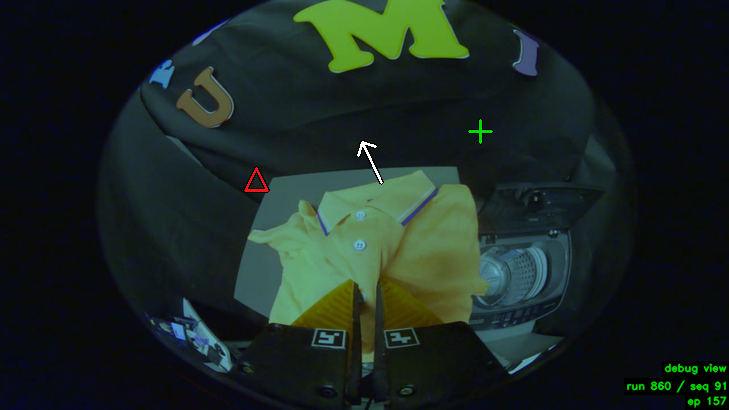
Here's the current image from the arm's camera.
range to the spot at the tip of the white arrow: 22.9in
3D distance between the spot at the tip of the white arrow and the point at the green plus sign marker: 15.9in
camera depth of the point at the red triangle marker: 32.9in
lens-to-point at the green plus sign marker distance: 18.2in
